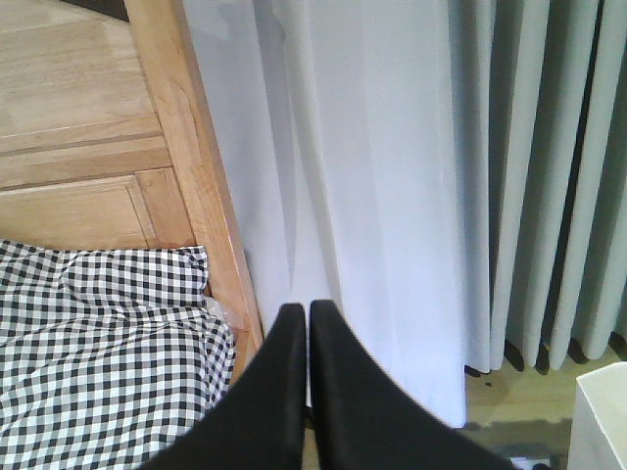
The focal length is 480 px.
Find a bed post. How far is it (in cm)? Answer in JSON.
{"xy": [160, 28], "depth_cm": 67.0}
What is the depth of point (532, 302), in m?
1.137
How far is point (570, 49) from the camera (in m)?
0.856
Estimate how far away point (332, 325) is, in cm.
10.2
